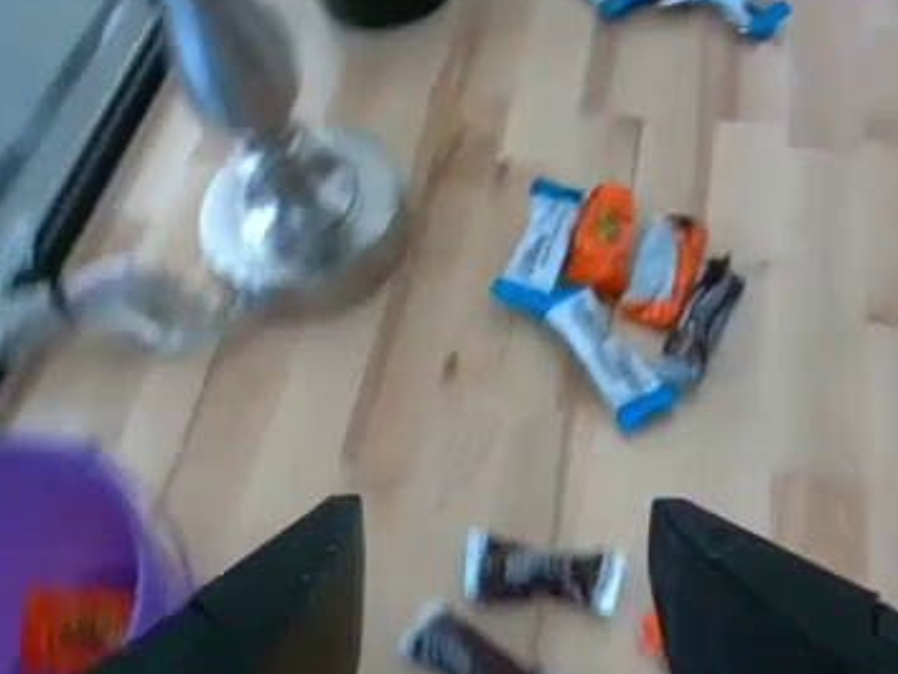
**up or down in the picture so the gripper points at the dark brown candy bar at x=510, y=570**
Down.

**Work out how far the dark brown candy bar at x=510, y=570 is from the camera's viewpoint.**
About 38.7 cm.

